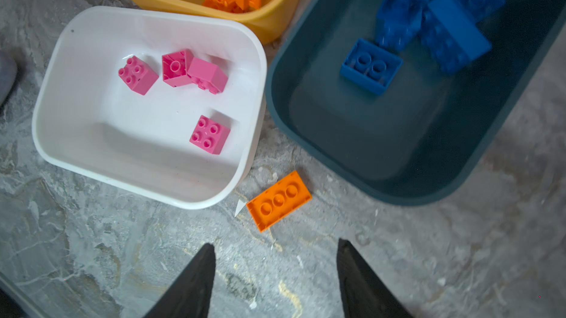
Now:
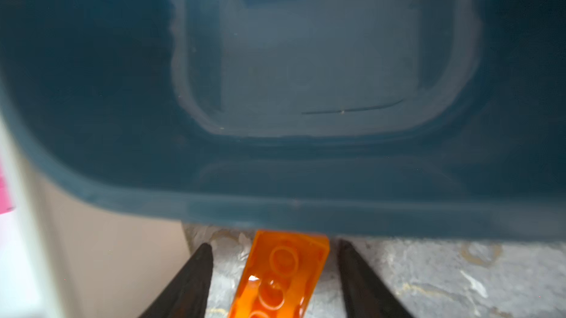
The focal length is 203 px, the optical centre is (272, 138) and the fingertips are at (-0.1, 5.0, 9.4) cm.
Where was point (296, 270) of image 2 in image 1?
[294, 197]
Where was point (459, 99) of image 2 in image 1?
[387, 180]
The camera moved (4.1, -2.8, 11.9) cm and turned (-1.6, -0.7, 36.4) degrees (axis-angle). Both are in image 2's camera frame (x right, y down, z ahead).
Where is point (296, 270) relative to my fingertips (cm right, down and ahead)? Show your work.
Same point in image 1: (294, 197)
Lens distortion: small
Corrected for the turn = (294, 197) rotated by (1.6, 0.7, -36.4) degrees = (325, 166)
Shift in y = 166 - 270 = -104 px
Pixels from centre = 166 - 138 = 28 px
Depth = (focal length · move down - pixels from centre · move ahead) / shift = (203 · (-2.8) - 28 · 11.9) / (-104) = (-568.4 - 333.2) / (-104) = -901.6 / (-104) = 8.7 cm
Right of the camera ≈ 1.0 cm
Down from the camera ≈ 5.3 cm
From the fingertips = (right, down, depth) - fingertips = (1.0, 5.3, 8.7) - (-0.1, 5.0, 9.4) = (1.1, 0.3, -0.7) cm
Between the fingers? yes
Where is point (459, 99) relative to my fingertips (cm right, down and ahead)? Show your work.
Same point in image 1: (387, 180)
Lens distortion: small, but non-square pixels can throw off triangulation
Depth by eye ≈ 7.9 cm
Right of the camera = (x - centre x) · depth / focal length = (459 - 272) · 7.9 / 203 = 7.3 cm
Down from the camera = (y - centre y) · depth / focal length = (99 - 138) · 7.9 / 203 = -1.5 cm
From the fingertips = (right, down, depth) - fingertips = (7.3, -1.5, 7.9) - (-0.1, 5.0, 9.4) = (7.4, -6.5, -1.5) cm
Between the fingers? no
